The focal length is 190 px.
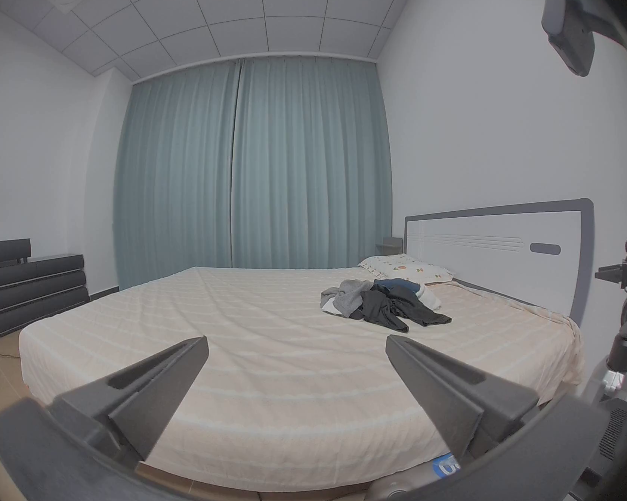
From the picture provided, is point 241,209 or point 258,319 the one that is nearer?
point 258,319

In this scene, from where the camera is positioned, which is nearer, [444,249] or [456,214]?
[456,214]

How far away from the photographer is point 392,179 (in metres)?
1.979

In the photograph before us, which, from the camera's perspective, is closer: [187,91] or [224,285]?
[224,285]

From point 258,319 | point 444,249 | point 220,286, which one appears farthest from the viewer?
point 444,249

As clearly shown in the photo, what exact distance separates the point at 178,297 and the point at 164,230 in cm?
140.8

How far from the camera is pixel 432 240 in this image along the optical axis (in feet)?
4.397

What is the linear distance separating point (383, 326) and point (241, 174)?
1.830 meters

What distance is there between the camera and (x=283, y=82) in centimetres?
173.6

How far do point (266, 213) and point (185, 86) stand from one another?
197.0 cm

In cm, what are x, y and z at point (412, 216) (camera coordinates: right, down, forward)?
(87.5, -29.2, 161.1)

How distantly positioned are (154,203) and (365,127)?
251.1 cm

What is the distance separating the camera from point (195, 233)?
5.879 ft

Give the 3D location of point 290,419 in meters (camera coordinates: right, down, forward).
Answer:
(-0.034, 0.301, 0.277)

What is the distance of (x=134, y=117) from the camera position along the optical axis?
152.3 centimetres

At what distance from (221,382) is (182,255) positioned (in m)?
1.895

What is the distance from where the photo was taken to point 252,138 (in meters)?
1.767

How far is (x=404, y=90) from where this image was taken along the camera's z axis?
145.0 centimetres

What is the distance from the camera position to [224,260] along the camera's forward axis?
185.5cm

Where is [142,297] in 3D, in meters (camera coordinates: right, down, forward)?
(-0.834, 0.242, 0.726)

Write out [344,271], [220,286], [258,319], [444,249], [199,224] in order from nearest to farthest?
[258,319]
[220,286]
[444,249]
[344,271]
[199,224]

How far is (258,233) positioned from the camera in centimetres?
187.7

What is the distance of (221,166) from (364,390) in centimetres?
210.4
